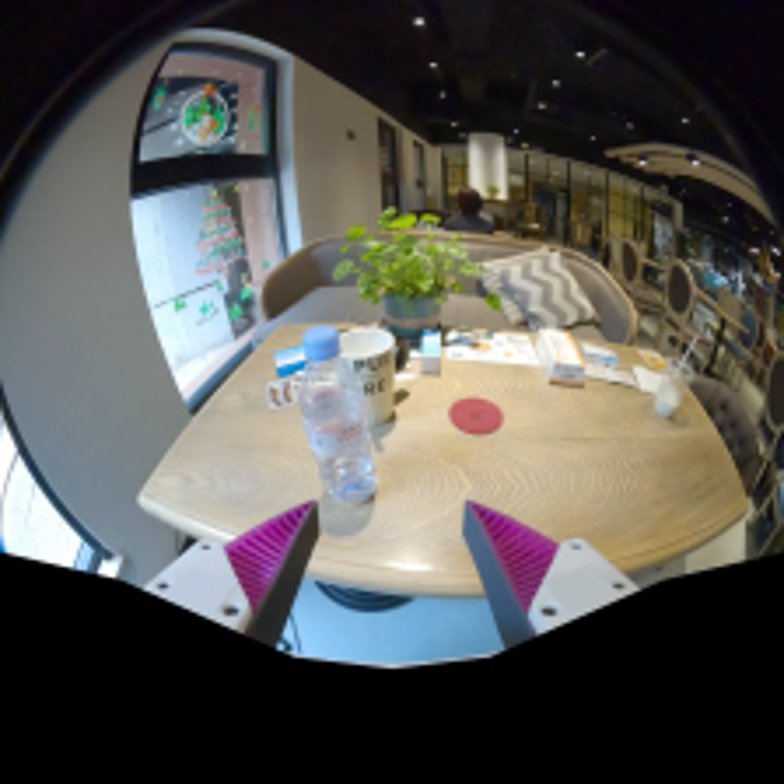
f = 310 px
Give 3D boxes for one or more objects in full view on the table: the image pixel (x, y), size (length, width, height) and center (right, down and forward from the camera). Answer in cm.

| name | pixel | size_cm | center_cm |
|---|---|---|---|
| clear plastic water bottle | [330, 397] | [6.1, 4.0, 21.3] | [-5.4, 4.6, 30.8] |

